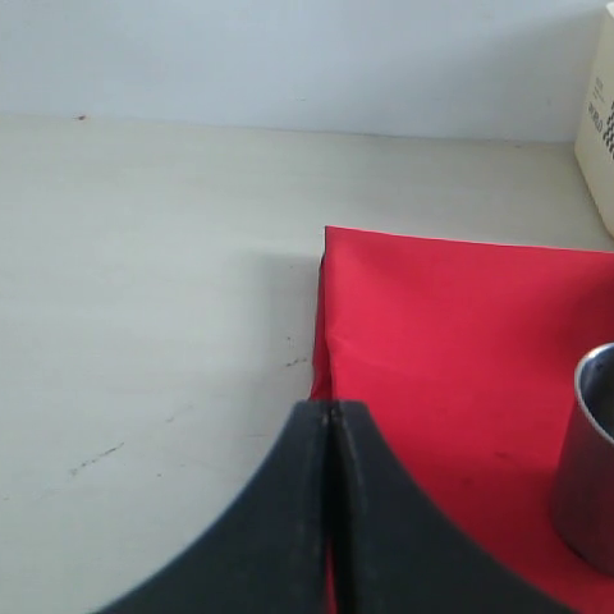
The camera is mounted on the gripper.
sensor-to-cloth seen at (461, 339) distance (centimeters):
39
lateral correction for the cloth seen at (461, 339):
right
